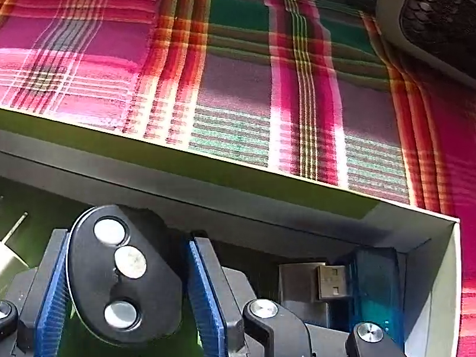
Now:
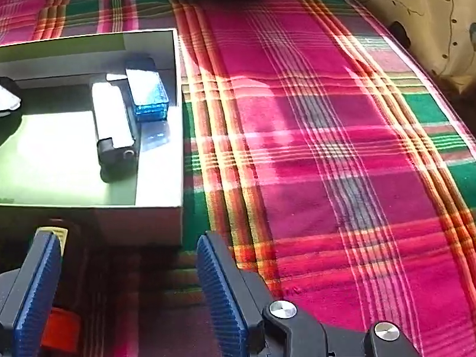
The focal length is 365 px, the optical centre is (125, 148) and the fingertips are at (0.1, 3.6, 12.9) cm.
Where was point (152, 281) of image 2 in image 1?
out of view
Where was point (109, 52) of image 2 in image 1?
[332, 215]
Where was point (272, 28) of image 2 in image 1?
out of view
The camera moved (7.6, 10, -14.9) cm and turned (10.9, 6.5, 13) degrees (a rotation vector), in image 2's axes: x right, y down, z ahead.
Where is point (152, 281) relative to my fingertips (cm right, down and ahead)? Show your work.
In image 1: out of view, so can't triangulate
Estimated depth ≈ 16.4 cm
Right of the camera ≈ 1.3 cm
Down from the camera ≈ 6.3 cm
From the fingertips = (right, down, depth) - fingertips = (1.3, 6.3, 16.4) - (0.1, 3.6, 12.9) = (1.2, 2.7, 3.5) cm
Between the fingers? no
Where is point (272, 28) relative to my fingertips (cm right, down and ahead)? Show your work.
In image 1: out of view, so can't triangulate
Estimated depth ≈ 30.5 cm
Right of the camera ≈ 13.5 cm
Down from the camera ≈ -11.1 cm
From the fingertips = (right, down, depth) - fingertips = (13.5, -11.1, 30.5) - (0.1, 3.6, 12.9) = (13.4, -14.7, 17.6) cm
Between the fingers? no
